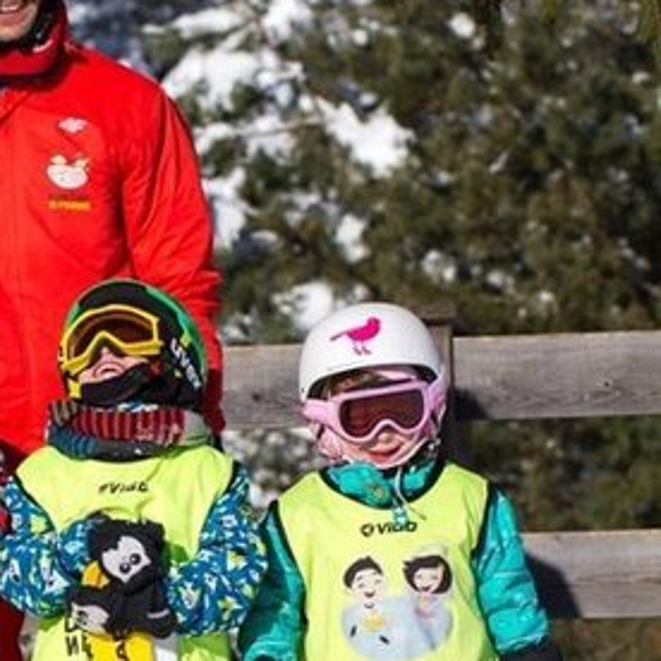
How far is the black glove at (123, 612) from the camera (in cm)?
876.4
